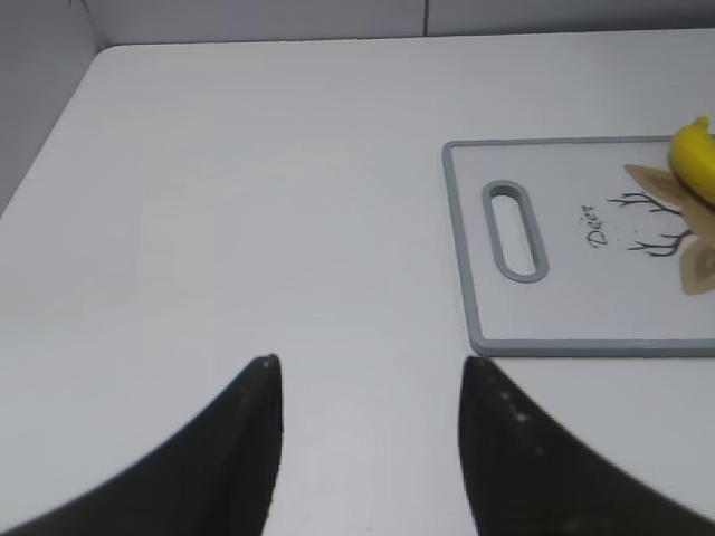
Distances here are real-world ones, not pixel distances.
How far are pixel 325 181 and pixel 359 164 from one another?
0.037 m

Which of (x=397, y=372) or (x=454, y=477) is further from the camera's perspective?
(x=397, y=372)

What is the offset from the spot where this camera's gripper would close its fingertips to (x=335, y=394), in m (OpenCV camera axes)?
(-0.017, 0.059, 0.235)

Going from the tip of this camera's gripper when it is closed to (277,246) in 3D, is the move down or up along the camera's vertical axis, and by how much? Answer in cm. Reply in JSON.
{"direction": "up", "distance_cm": 3.8}

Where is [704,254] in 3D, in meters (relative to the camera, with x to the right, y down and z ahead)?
(0.259, 0.004, 0.414)

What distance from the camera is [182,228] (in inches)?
17.84

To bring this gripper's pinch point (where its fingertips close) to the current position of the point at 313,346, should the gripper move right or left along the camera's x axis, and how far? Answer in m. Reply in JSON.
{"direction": "left", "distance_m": 0.033}

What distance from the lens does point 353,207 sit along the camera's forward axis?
46.3cm

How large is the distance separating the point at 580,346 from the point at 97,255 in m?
0.365

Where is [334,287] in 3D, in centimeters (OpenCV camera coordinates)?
(-1.7, 2.9, 41.0)

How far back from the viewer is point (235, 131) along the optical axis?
0.535 meters

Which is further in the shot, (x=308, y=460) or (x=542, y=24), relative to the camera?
(x=542, y=24)

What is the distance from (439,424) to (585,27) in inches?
20.94

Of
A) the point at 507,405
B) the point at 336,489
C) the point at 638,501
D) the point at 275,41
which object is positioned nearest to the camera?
the point at 638,501

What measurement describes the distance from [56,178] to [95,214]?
0.069 metres

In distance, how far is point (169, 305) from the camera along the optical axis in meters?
0.404

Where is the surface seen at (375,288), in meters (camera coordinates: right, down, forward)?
(0.014, 0.029, 0.408)

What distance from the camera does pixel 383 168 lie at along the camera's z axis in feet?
1.623

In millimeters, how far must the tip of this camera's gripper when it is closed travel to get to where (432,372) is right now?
252

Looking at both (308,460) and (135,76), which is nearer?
(308,460)

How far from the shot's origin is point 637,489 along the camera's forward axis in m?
0.071

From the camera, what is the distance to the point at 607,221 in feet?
1.436

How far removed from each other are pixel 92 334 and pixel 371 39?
1.461 ft

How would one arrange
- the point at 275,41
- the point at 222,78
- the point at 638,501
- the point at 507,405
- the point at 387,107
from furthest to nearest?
1. the point at 275,41
2. the point at 222,78
3. the point at 387,107
4. the point at 507,405
5. the point at 638,501

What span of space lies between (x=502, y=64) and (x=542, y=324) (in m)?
0.338

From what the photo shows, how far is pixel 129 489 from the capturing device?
0.071m

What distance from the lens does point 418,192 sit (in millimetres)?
472
